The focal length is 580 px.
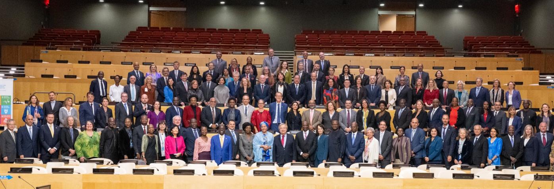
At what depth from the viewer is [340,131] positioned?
32.1 feet

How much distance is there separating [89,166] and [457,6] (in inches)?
745

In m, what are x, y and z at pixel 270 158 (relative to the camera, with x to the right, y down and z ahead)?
(-0.12, 1.09, 9.76)

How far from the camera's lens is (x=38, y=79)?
13589 millimetres

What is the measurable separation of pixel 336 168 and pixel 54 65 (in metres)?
10.1

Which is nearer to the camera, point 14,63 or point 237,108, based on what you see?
point 237,108

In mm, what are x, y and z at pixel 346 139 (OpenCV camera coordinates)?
(1188, 768, 9800)

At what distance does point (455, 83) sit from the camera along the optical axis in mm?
14469

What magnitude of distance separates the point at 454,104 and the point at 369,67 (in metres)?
6.32

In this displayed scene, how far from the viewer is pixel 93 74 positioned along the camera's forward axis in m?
15.4

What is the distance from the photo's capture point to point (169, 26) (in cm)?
2422

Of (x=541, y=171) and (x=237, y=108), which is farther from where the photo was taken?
(x=237, y=108)

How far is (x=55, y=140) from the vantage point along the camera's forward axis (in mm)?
9846

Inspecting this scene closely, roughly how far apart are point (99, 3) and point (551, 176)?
1998 centimetres

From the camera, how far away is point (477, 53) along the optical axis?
18076 millimetres

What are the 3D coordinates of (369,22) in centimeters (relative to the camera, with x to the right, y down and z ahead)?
(378, -292, 2347)

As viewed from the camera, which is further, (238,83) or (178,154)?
(238,83)

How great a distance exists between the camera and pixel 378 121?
10474mm

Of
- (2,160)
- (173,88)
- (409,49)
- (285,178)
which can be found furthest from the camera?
(409,49)

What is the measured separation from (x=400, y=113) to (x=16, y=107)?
24.0ft

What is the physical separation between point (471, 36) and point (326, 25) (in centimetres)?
570

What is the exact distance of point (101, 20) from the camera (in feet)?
76.8

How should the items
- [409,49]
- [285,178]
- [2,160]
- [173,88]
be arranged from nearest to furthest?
[285,178], [2,160], [173,88], [409,49]
